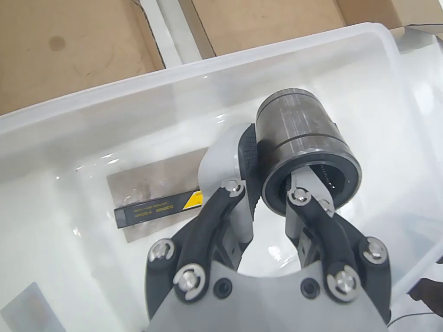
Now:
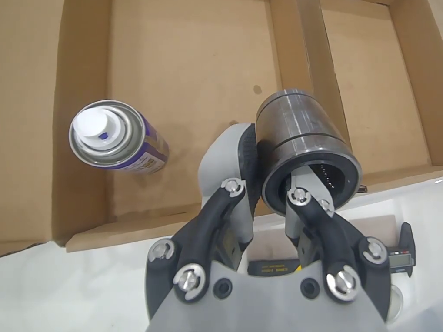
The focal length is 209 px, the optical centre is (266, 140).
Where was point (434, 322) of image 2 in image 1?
[391, 228]
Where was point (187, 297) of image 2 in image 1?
on the gripper
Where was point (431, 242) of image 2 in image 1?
[369, 140]
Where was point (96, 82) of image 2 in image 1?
out of view
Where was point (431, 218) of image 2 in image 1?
[364, 113]
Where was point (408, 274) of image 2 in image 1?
hidden
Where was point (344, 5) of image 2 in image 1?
out of view
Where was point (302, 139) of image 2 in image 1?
moved
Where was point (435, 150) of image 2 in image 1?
hidden
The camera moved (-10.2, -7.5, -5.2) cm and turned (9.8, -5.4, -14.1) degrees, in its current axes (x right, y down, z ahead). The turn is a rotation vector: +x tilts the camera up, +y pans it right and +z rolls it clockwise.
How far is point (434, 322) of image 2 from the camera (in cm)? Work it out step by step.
In image 1: (391, 228)
Lens distortion: too large to triangulate
Estimated depth ≈ 27.9 cm
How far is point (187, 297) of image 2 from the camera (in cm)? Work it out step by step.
In image 1: it moves with the camera, so can't triangulate
Estimated depth ≈ 5.6 cm
